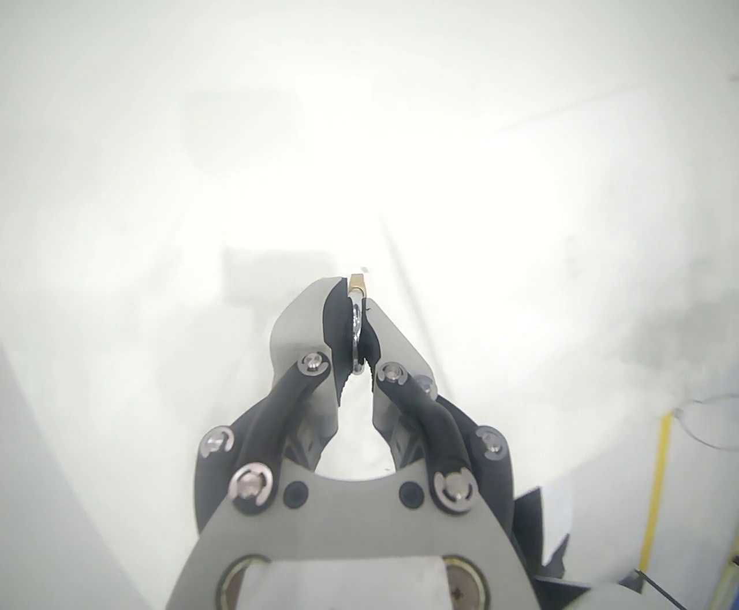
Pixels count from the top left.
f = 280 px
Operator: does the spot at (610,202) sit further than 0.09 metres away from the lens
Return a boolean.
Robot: true
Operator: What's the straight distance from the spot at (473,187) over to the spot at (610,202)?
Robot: 0.143 metres
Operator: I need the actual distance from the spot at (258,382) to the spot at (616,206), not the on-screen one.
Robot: Close to 0.331 metres.
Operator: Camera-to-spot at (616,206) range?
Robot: Approximately 0.232 metres.
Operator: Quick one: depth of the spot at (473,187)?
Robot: 0.196 metres from the camera.
